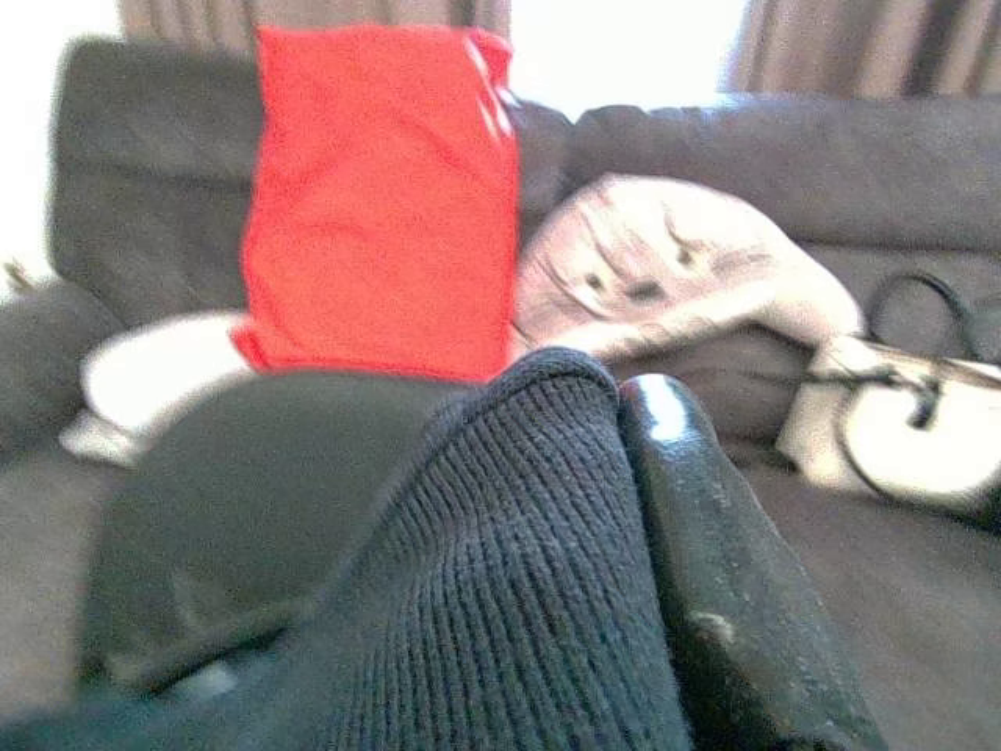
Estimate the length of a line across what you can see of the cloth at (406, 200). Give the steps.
Actual span: about 37.7 cm
Edges: (255, 191), (515, 207)
Span in pixels = sqrt((515 - 255)^2 + (207 - 191)^2) = 260 px
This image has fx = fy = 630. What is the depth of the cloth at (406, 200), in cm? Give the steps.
Depth = focal length * actual span / span in pixels = 630 * 37.7 / 260 = 91.3 cm
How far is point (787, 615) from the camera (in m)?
0.059
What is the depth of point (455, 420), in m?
0.078
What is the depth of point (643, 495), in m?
0.068
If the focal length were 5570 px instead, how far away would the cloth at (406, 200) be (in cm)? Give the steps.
Depth = focal length * actual span / span in pixels = 5570 * 37.7 / 260 = 807.7 cm
